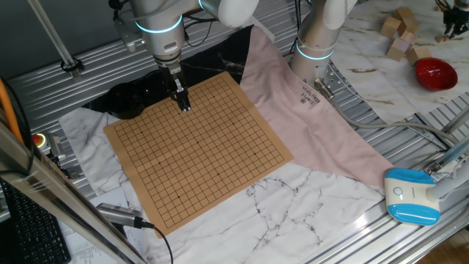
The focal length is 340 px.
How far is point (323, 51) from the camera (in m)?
1.080
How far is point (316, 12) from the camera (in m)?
0.966
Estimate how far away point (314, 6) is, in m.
0.960
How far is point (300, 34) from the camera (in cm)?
108.2
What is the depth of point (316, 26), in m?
1.000
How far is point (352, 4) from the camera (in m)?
0.947
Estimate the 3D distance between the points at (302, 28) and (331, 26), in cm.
10.1
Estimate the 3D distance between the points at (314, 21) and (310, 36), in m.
0.053
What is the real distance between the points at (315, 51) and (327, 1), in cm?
19.7
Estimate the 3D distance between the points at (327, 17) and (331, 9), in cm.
3.5
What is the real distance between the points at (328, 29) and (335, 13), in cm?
6.9
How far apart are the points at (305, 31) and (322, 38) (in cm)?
5.7
